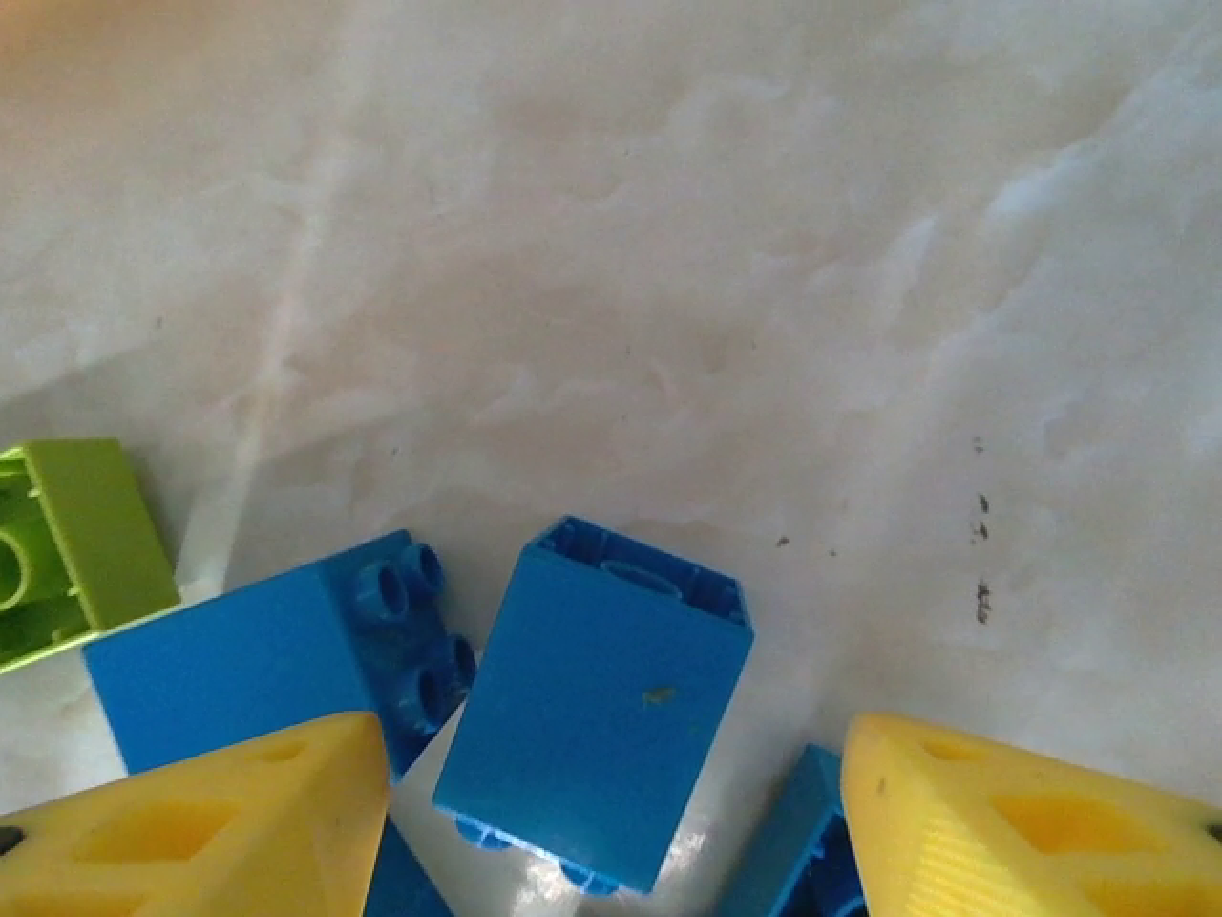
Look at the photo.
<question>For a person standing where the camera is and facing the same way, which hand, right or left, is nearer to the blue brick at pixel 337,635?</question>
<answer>left</answer>
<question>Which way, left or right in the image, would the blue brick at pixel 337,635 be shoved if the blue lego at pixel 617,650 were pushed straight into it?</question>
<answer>left</answer>
